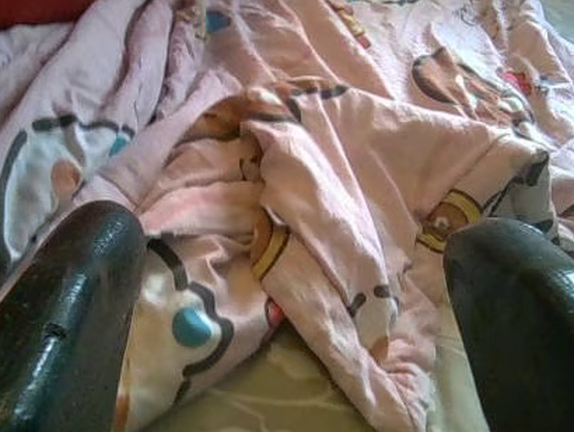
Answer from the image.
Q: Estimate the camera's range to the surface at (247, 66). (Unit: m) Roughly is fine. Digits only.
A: 0.67
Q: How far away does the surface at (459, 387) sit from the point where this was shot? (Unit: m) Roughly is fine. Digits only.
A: 0.47
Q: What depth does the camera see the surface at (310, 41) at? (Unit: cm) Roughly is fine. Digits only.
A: 76
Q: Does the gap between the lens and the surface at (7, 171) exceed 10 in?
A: Yep
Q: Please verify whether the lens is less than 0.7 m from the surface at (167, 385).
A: Yep
